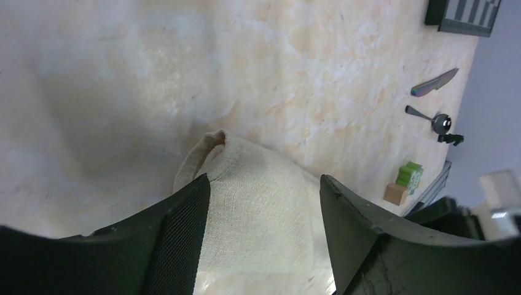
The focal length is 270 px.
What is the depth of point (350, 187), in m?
0.316
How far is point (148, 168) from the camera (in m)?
0.137
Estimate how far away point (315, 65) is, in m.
0.206
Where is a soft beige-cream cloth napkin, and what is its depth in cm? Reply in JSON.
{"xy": [265, 235], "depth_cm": 19.9}
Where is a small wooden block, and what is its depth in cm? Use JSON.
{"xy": [397, 192], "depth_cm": 40.2}
